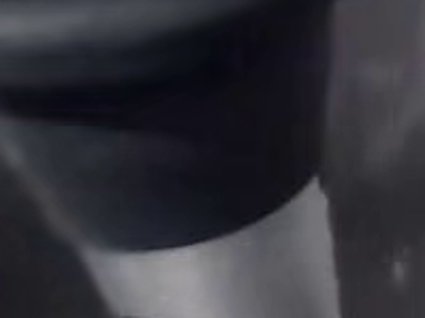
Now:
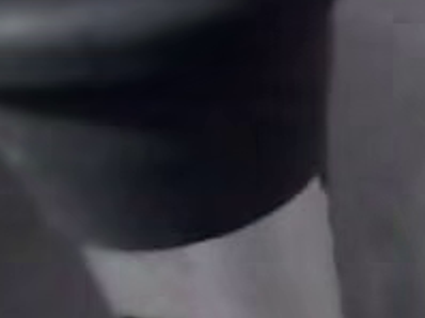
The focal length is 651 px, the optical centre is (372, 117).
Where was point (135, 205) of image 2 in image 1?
on the gripper
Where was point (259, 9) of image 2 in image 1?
on the gripper
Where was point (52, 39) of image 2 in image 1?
on the gripper
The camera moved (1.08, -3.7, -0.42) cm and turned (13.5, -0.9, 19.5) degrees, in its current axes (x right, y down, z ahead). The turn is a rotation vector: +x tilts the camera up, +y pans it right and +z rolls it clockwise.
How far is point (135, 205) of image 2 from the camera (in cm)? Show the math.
Match in image 1: it moves with the camera, so can't triangulate
Depth by eye ≈ 6.2 cm
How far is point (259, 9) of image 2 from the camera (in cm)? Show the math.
Match in image 1: it moves with the camera, so can't triangulate
Depth by eye ≈ 5.7 cm
